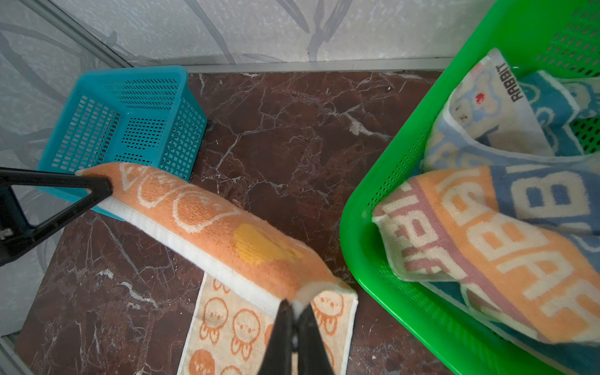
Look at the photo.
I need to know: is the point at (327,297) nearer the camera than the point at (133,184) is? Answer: No.
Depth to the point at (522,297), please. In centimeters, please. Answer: Approximately 18.4 cm.
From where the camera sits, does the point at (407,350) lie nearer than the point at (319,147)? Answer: Yes.
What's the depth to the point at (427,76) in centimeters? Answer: Approximately 33.2 cm.
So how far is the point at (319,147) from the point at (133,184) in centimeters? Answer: Approximately 26.6 cm.
